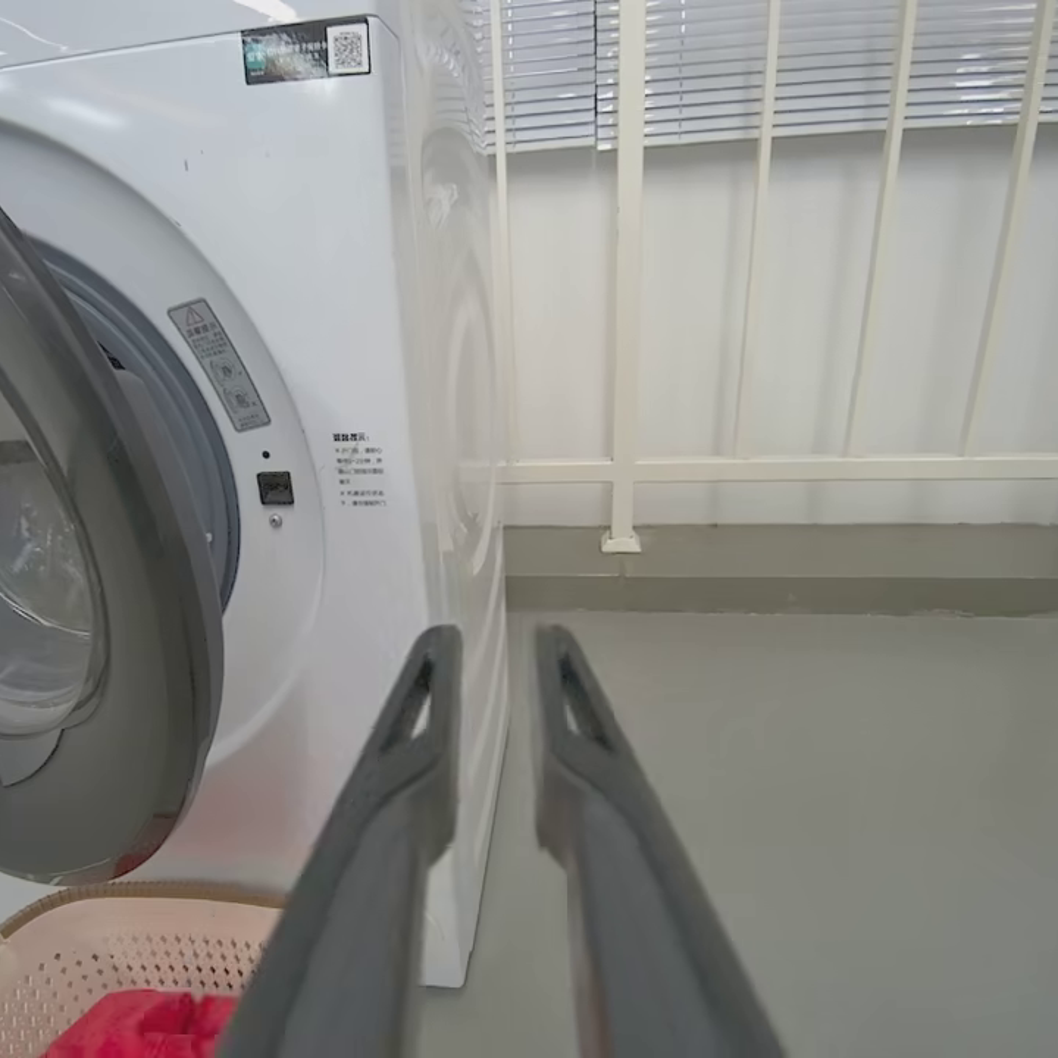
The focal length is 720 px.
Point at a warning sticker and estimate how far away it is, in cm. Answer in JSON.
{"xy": [202, 332], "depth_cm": 42.6}
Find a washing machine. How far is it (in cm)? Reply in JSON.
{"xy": [19, 266], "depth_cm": 29.4}
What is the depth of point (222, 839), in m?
0.542
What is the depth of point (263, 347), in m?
0.421
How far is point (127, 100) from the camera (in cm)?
37.5
